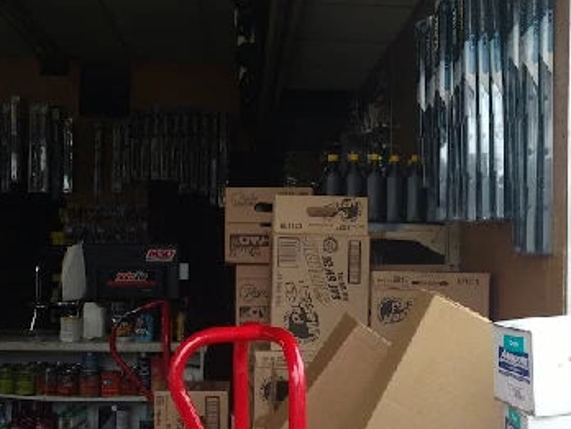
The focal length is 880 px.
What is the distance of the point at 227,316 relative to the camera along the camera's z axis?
682cm

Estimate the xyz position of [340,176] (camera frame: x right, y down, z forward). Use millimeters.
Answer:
(244, -167, 3961)

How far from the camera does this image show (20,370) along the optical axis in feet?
16.7

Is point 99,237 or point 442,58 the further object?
point 99,237

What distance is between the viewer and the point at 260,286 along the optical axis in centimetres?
389

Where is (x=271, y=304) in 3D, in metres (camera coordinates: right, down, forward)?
(-0.06, 0.36, 3.50)

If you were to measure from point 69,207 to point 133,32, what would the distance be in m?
1.64

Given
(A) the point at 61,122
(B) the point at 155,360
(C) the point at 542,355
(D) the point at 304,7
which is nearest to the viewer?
(C) the point at 542,355

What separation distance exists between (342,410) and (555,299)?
669mm

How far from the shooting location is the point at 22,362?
531 centimetres

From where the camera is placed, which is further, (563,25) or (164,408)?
(164,408)

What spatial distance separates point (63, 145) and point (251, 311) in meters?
2.84

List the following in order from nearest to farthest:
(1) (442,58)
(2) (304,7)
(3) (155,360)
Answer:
(1) (442,58)
(2) (304,7)
(3) (155,360)

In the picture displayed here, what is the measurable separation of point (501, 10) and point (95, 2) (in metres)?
3.29

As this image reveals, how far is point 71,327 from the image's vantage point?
199 inches

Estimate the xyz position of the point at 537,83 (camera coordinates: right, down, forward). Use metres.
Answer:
(0.69, -0.36, 2.45)

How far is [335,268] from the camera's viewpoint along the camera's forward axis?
137 inches

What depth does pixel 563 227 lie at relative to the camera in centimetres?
241

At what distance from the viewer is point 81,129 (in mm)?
6835

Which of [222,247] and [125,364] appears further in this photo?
[222,247]

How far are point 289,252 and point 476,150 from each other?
3.30 ft

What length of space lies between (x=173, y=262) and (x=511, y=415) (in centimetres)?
336

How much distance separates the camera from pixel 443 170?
10.2ft
